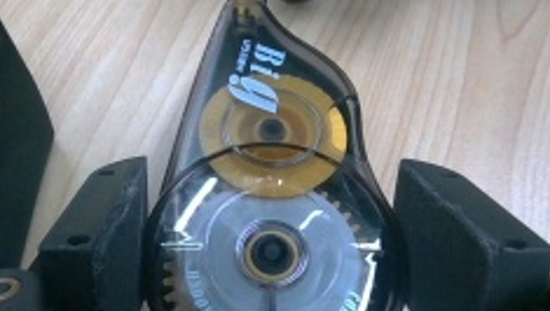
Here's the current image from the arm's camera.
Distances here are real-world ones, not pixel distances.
The vector from the point at column 181, row 57 to the point at column 466, row 40 has a length of 10.3 centimetres.
The point at column 455, row 90 appears at a camera distance of 18.1 centimetres.
The estimated depth of the point at column 181, row 57 from the camera is 18.1 centimetres.
